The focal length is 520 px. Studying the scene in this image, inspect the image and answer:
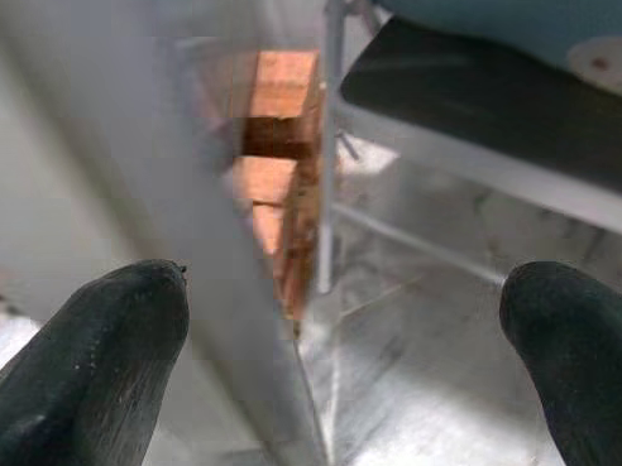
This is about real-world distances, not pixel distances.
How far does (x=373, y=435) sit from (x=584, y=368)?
74.3 centimetres

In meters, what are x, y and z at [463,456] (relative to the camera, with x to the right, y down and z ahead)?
(0.216, 0.317, 0.720)

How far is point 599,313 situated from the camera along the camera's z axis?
0.07m

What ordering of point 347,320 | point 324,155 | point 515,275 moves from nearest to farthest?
point 515,275
point 324,155
point 347,320

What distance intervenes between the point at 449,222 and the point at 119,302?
0.90 m

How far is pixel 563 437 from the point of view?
0.08m

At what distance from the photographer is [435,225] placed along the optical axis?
940 millimetres

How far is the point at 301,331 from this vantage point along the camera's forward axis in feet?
2.88

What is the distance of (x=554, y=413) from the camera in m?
0.08

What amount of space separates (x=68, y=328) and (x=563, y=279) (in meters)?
0.08

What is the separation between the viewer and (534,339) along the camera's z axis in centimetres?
8.8

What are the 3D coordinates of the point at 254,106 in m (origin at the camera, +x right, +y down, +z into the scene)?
(-0.097, -0.216, 0.905)

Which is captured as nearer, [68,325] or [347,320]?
[68,325]

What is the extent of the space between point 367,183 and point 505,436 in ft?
1.69

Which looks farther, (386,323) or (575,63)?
(386,323)

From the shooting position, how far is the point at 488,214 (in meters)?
0.93

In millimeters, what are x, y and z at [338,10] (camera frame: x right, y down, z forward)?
(29, -241, 575)

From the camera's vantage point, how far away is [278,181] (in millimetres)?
808

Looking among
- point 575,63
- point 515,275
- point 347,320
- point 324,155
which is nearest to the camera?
point 515,275

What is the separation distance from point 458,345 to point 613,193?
0.41m

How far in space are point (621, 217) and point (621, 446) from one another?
0.48 meters

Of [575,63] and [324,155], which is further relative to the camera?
[324,155]

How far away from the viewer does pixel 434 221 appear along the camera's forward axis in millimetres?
944
